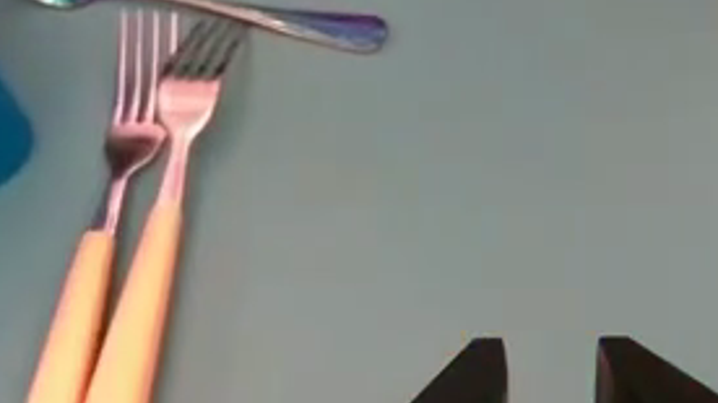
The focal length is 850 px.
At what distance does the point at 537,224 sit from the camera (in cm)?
29.4

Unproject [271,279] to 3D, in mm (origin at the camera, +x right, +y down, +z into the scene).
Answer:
(-29, 27, 300)

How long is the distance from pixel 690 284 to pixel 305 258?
0.440 ft

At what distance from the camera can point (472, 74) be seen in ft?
1.074

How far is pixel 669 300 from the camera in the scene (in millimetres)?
274

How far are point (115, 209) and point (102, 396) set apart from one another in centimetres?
7.2

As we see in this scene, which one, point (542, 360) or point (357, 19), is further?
point (357, 19)

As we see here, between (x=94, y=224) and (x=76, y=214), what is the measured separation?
0.013 m

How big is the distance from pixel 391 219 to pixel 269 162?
5.3 centimetres

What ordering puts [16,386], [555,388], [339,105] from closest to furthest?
1. [555,388]
2. [16,386]
3. [339,105]

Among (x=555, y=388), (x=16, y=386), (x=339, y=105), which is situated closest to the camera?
(x=555, y=388)

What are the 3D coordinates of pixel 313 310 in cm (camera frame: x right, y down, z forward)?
(-1.5, 3.8, 29.3)

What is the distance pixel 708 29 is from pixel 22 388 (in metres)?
0.284

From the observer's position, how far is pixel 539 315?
10.98 inches

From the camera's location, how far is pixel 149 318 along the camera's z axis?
28.8 cm

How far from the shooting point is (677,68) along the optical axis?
31.5 centimetres

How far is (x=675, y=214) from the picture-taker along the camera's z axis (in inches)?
11.34

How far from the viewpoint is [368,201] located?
309 mm

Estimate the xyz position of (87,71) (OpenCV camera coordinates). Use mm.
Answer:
(-107, -52, 355)

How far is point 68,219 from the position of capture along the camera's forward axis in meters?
0.324

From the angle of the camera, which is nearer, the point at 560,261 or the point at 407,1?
the point at 560,261

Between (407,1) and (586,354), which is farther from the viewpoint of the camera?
(407,1)

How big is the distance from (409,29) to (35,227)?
0.525 ft
